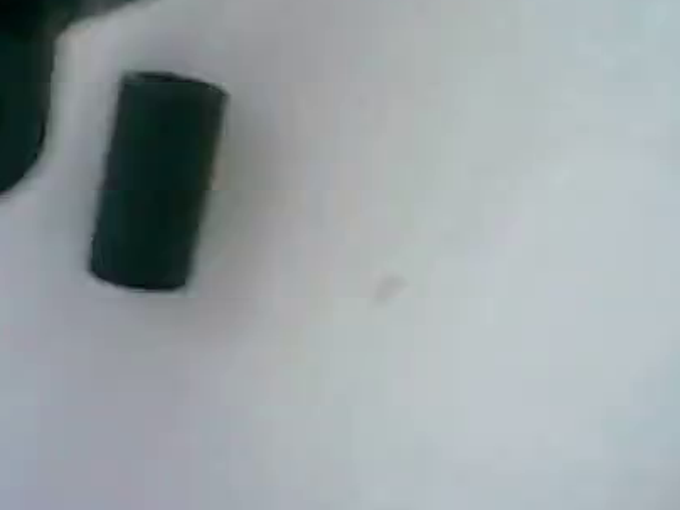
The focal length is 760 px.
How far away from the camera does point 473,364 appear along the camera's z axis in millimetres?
284

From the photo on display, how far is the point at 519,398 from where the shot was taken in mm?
281

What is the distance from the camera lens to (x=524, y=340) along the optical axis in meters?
0.29

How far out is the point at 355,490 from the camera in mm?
272

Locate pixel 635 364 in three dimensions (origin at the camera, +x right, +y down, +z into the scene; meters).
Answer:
(0.105, 0.039, 0.283)

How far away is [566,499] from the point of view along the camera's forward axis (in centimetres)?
27.0

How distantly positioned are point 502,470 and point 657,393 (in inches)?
2.43

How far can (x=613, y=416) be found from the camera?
27.8 cm

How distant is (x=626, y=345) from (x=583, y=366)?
1.8 cm

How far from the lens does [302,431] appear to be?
0.28 metres

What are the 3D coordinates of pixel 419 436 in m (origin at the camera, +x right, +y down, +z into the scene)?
(0.028, 0.065, 0.277)

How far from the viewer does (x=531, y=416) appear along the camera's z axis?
0.914 ft

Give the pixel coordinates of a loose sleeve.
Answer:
(159,182)
